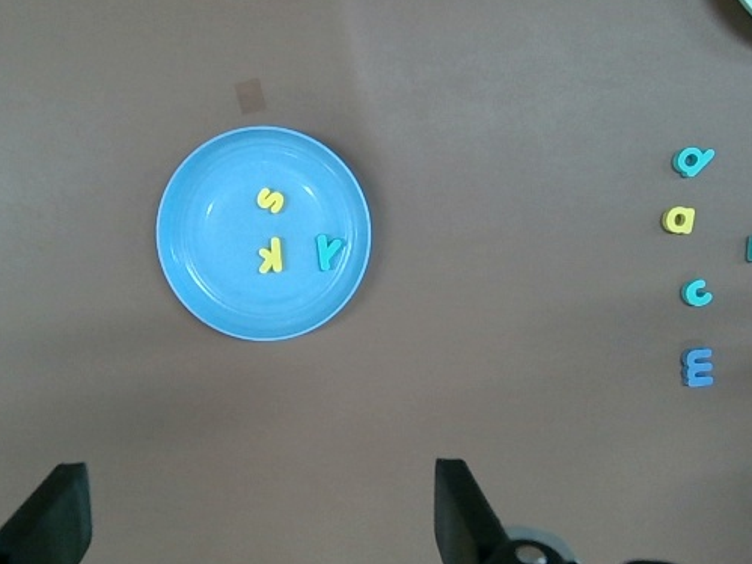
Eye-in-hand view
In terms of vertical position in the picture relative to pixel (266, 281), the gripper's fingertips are further down.
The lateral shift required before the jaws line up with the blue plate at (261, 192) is 2.8cm left.
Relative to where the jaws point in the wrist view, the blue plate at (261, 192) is 8.3cm up.
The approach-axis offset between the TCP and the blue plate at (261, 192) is 39.5cm.
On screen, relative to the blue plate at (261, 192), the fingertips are lower.
